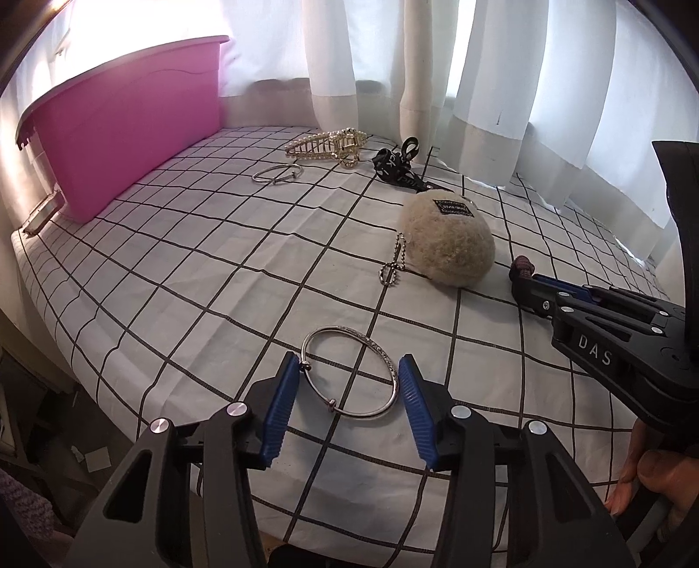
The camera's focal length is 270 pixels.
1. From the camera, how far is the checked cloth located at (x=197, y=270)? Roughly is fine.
17 cm
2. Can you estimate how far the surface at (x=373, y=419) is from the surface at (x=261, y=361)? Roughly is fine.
6 cm
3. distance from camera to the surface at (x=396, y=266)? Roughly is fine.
18 cm
